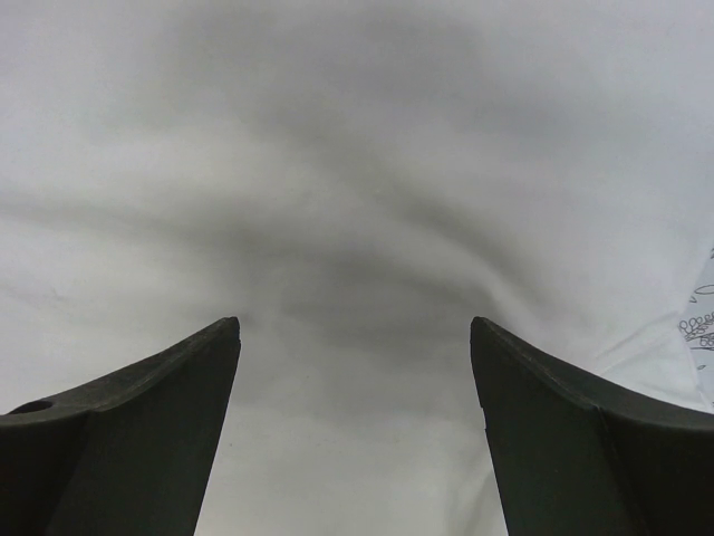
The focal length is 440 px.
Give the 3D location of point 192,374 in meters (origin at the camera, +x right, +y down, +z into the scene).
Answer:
(-0.040, 0.025, 0.107)

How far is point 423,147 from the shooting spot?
133mm

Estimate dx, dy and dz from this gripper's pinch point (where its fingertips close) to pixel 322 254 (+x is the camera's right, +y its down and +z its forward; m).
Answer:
(-0.011, -0.026, 0.003)

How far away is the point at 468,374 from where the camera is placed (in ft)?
0.545

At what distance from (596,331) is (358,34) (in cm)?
12.4

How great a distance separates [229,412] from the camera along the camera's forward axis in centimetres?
18.8

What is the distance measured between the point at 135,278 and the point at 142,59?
0.253ft

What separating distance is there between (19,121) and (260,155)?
8.3 centimetres

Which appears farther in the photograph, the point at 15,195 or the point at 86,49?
the point at 15,195

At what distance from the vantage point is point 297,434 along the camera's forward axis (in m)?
0.189

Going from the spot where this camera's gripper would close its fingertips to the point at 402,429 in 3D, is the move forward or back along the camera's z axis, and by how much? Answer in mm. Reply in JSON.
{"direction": "forward", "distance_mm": 32}

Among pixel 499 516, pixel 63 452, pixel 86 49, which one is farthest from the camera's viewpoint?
pixel 499 516

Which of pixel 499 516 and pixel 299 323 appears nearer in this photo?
pixel 299 323

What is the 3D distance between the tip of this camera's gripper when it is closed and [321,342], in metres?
0.023

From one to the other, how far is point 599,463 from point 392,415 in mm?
116

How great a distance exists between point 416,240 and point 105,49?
0.113 meters

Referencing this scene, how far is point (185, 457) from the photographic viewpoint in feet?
0.338

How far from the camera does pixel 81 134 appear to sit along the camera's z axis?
0.144 metres

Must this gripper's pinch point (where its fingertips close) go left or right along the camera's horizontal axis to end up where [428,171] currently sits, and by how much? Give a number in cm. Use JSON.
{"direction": "right", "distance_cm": 2.4}

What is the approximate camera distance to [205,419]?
116 millimetres

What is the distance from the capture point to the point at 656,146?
12.6cm

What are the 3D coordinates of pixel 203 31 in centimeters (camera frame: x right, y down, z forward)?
(-4.5, -7.0, 12.7)

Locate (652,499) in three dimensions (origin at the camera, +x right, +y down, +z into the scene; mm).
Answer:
(40, 31, 59)

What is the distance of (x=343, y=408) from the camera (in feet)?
0.591

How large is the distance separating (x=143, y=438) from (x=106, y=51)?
0.380 ft

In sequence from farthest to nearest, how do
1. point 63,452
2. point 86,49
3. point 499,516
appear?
point 499,516, point 86,49, point 63,452
